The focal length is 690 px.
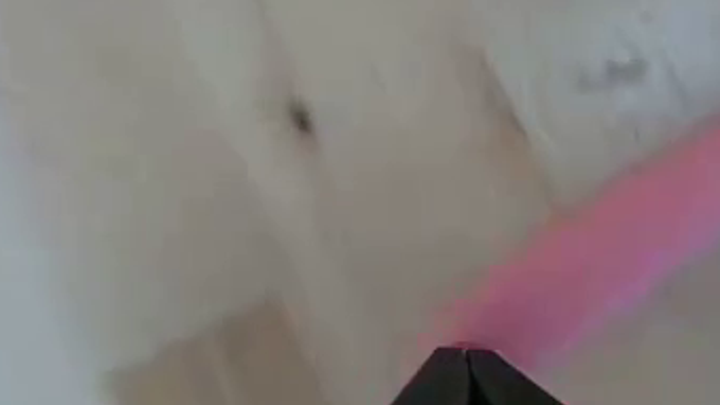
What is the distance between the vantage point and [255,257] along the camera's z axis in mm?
125

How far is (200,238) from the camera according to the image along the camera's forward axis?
0.126 m

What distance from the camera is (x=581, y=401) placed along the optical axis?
114mm

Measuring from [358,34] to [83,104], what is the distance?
0.052m

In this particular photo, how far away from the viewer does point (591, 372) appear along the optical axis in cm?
11.4

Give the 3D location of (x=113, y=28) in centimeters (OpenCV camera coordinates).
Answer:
(-4.4, -3.1, 12.9)

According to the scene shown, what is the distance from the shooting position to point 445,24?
0.388ft

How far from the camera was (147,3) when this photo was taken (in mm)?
127

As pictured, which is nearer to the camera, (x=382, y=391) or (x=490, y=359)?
(x=490, y=359)

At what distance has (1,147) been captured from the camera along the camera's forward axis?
13.3 cm

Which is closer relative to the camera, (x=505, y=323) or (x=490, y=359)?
(x=490, y=359)

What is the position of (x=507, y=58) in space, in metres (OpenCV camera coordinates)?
(0.025, -0.024, 0.117)

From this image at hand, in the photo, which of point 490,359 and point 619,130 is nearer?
point 490,359

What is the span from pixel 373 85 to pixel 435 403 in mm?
61

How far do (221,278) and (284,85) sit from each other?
3.6 centimetres

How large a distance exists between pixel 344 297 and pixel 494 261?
0.027 meters

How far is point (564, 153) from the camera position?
11.5 cm

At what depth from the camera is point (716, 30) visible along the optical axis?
11.1 cm

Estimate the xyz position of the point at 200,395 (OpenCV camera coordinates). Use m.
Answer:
(-0.029, 0.036, 0.127)

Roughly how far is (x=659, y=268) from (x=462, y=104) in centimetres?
4.3
